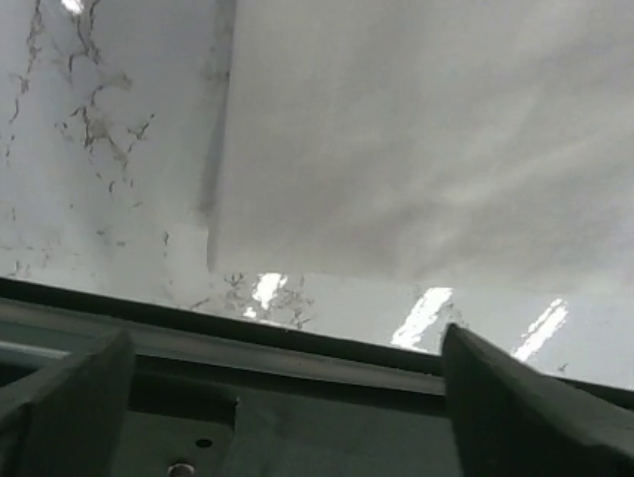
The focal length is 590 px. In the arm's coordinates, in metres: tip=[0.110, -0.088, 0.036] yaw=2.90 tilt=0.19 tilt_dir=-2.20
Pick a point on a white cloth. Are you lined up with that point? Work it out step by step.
White cloth: pixel (503, 99)
Spot straight below the gripper: (274, 266)
Error right in the picture ≈ 0.056 m
Error up in the picture ≈ 0.052 m
Picture right, in the arm's axes = (cos(yaw), sin(yaw)) = (cos(2.90), sin(2.90)) = (-0.971, 0.239)
Picture up, in the arm's axes = (-sin(yaw), cos(yaw)) = (-0.239, -0.971)
Move = error right × picture right + error up × picture up = 0.056 × (-0.971, 0.239) + 0.052 × (-0.239, -0.971) = (-0.067, -0.037) m
New position = tip + move = (0.110, -0.088) + (-0.067, -0.037) = (0.043, -0.125) m
Length of the move = √((-0.067)² + (-0.037)²) = 0.077 m
Lined up (within 0.02 m)? 0.077 ≥ 0.02, so no
